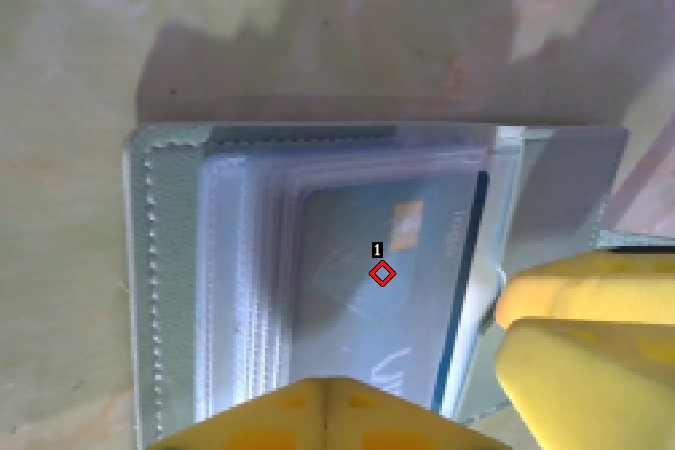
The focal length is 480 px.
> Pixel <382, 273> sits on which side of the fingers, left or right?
right
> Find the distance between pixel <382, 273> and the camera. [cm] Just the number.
11.0
